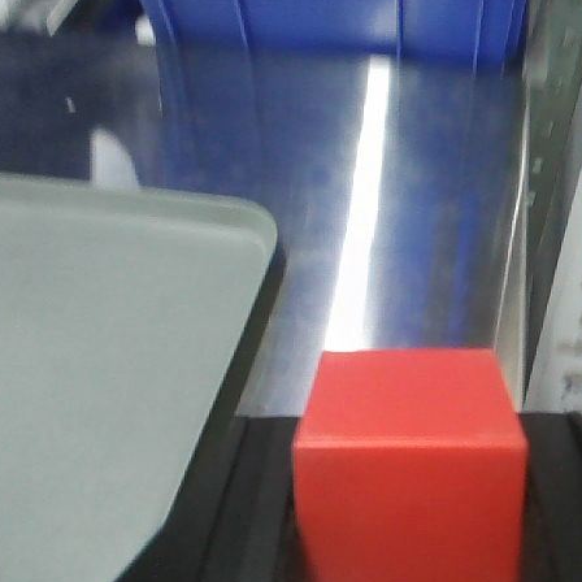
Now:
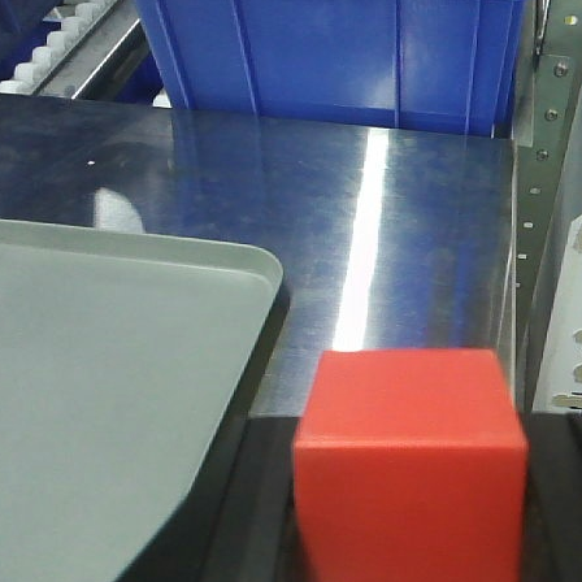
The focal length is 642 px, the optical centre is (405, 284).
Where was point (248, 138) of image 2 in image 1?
[240, 76]
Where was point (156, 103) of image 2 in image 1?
[139, 36]
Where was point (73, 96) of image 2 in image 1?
[51, 26]
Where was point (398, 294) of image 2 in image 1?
[400, 254]
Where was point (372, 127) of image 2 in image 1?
[372, 62]
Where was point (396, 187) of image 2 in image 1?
[399, 132]
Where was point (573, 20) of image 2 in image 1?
out of view
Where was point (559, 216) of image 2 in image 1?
[570, 153]
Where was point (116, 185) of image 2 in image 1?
[104, 128]
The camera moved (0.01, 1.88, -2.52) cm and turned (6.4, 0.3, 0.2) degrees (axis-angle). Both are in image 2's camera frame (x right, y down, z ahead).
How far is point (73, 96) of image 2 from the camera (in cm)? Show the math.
In image 1: (51, 26)
Lens distortion: small
With the camera's turn undone = (51, 26) rotated by (-6.4, -0.3, -0.2) degrees = (59, 107)
Shift in x = 59 - 73 = -14 px
Pixels from centre = 59 - 405 = -346 px
Depth = (focal length * move right - pixels from centre * move ahead) / shift = (642 * 0.01 - (-346) * (-2.52)) / (-14) = (6.42 - 871.92) / (-14) = -865.5 / (-14) = 61.8 cm
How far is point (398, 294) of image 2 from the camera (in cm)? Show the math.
In image 1: (400, 254)
Lens distortion: small
With the camera's turn undone = (400, 254) rotated by (-6.4, -0.3, -0.2) degrees = (397, 326)
Shift in y = 326 - 294 = 32 px
Pixels from centre = 326 - 284 = 42 px
Depth = (focal length * move down - pixels from centre * move ahead) / shift = (642 * 1.88 - 42 * (-2.52)) / 32 = (1206.96 - (-105.84)) / 32 = 1312.8 / 32 = 41.0 cm
